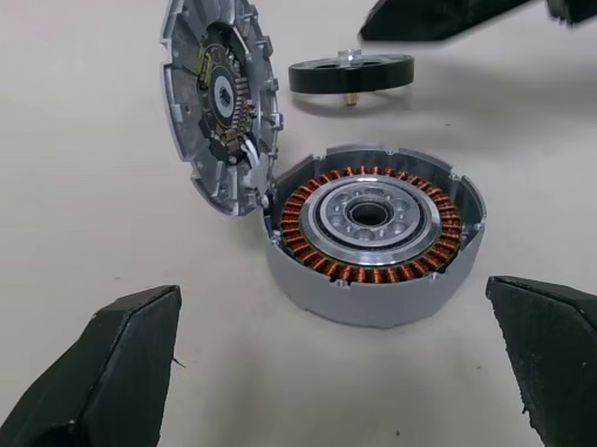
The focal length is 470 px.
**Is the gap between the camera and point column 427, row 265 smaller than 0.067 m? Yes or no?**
no

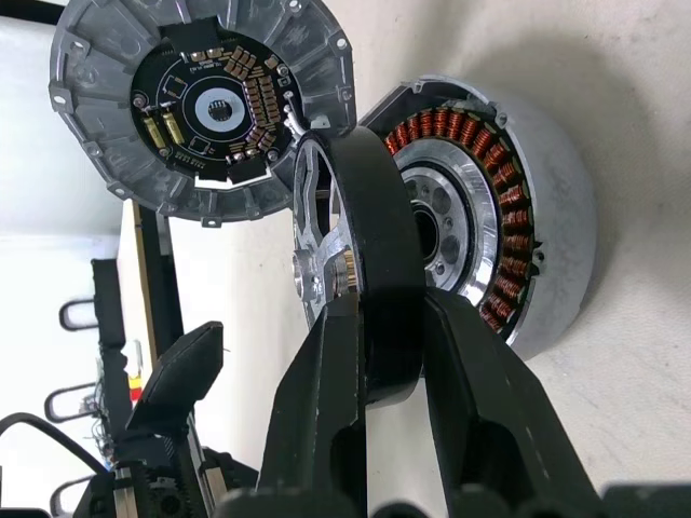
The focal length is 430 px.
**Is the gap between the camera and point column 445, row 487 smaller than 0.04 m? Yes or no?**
no

